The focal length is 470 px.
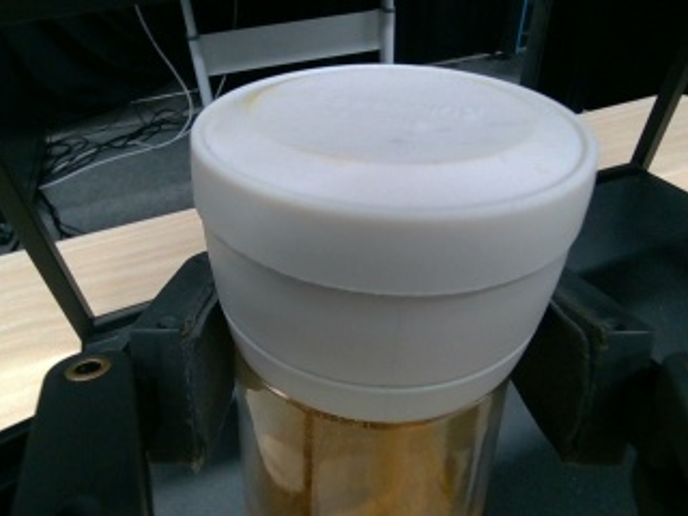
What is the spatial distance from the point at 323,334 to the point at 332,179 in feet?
0.067

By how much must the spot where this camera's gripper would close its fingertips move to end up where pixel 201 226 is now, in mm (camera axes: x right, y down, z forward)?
(-114, -30, 234)

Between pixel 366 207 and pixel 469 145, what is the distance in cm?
2.0

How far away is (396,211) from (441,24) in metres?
2.559

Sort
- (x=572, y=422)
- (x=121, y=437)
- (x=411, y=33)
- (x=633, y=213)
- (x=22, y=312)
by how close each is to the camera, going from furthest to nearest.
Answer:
(x=411, y=33) → (x=633, y=213) → (x=22, y=312) → (x=572, y=422) → (x=121, y=437)

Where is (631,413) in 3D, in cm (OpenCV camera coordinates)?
(4.4, 2.4, 7.3)

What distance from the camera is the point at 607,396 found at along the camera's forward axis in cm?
7.3

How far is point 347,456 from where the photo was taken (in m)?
0.073

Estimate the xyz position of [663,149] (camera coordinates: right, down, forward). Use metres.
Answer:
(0.272, -0.093, 0.404)

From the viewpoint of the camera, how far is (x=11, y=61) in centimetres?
161.2

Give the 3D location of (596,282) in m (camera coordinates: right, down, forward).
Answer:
(0.141, 0.014, 0.264)

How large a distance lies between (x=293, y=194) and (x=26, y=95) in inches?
83.90

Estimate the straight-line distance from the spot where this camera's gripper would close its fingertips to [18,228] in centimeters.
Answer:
18.4

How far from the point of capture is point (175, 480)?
0.191m

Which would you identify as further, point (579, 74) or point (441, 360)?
point (579, 74)

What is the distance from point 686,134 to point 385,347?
48.8 centimetres

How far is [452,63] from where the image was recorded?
241.3 cm

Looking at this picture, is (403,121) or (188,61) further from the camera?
(188,61)

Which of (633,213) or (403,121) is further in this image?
(633,213)

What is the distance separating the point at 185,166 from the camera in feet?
5.600

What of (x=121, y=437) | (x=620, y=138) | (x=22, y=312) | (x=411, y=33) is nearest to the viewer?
(x=121, y=437)

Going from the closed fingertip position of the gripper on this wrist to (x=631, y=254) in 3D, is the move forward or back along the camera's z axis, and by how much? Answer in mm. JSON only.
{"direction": "forward", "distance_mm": 169}

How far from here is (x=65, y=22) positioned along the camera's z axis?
167.5 centimetres

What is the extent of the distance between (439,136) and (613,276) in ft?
0.819

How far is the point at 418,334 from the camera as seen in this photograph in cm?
5.9

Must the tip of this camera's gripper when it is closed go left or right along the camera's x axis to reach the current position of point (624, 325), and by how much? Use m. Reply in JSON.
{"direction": "right", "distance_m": 0.036}

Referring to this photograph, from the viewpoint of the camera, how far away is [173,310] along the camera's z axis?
7.5 centimetres
